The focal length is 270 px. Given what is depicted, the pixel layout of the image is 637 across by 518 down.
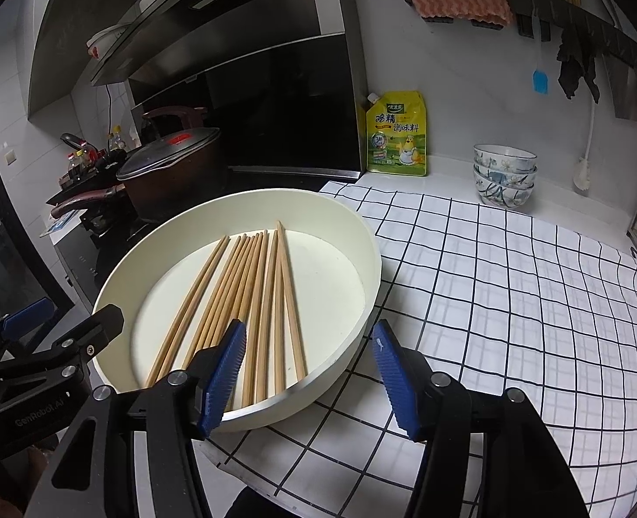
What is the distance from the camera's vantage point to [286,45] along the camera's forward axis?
15.82 inches

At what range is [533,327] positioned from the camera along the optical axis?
8.34 inches

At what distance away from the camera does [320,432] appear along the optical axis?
0.176 meters

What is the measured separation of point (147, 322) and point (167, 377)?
0.772ft

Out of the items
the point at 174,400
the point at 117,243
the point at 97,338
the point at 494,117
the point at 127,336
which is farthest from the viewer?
the point at 117,243

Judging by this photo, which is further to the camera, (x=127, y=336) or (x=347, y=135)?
(x=347, y=135)

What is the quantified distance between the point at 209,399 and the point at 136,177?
1.203 ft

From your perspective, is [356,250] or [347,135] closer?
[356,250]

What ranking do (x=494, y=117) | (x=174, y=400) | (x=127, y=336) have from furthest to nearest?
1. (x=494, y=117)
2. (x=127, y=336)
3. (x=174, y=400)

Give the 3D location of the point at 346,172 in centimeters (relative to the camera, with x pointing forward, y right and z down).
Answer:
(53.7, 6.0, -17.9)

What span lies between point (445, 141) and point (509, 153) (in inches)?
5.49

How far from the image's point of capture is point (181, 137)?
1.106 feet

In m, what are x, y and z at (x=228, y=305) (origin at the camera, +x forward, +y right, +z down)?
(0.257, -0.090, 0.047)

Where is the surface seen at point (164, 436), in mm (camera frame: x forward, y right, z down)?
(48, -38, 44)

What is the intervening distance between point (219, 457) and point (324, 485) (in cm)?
8.4

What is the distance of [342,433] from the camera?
17.4 cm

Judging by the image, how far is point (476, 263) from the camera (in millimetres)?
296

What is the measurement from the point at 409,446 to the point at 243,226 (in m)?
0.321

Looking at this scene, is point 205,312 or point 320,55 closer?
point 205,312

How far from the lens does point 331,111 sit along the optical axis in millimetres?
468

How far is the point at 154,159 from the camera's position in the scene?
30.6 centimetres

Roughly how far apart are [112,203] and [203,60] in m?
0.454

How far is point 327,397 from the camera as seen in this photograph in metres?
0.201
